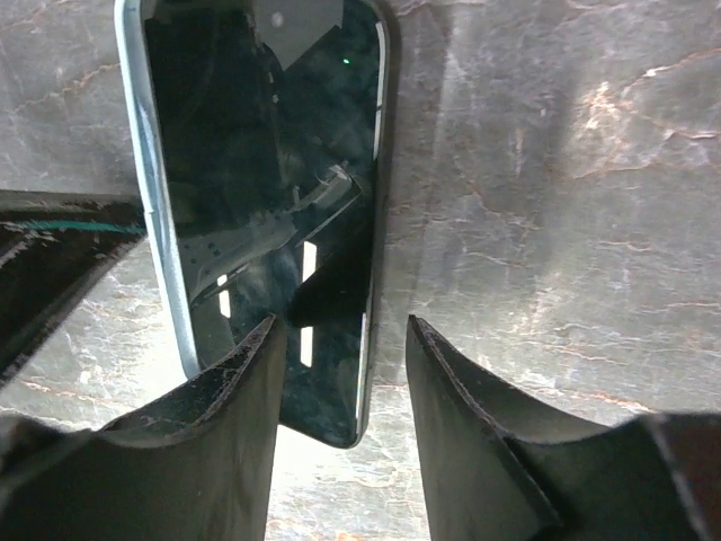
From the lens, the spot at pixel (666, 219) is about 0.129 m away.
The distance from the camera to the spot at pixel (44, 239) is 0.145 m.
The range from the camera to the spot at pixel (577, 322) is 0.150 m.
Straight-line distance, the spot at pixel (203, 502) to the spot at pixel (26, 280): 0.114 m.
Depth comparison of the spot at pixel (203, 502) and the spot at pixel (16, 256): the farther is the spot at pixel (16, 256).
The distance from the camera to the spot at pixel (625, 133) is 0.122 m.
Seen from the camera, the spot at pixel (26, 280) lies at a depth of 0.142 m.
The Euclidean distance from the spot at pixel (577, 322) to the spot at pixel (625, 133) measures 0.057 m.
